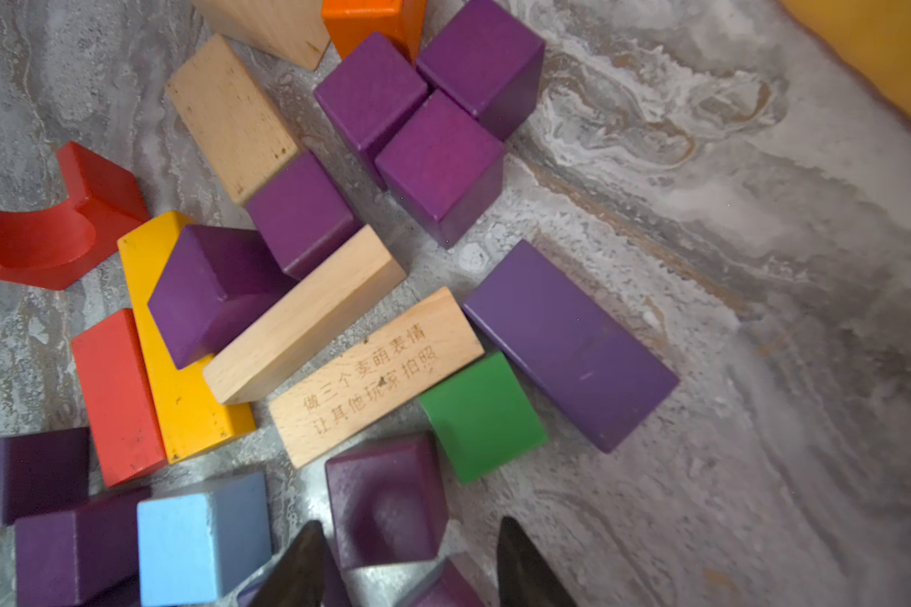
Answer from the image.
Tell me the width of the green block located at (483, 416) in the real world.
3.0 cm
